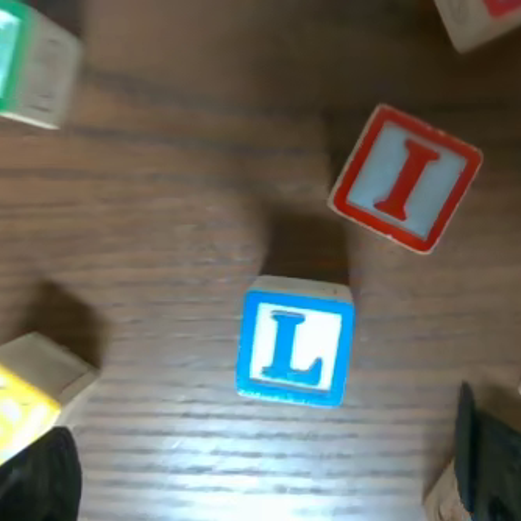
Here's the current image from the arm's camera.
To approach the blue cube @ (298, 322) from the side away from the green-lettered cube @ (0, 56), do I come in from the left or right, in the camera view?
right

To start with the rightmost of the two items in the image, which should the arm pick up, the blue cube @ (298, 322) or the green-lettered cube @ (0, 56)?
the blue cube

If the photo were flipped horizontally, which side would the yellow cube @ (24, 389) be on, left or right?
right

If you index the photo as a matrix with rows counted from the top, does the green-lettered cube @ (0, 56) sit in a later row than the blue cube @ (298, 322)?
no

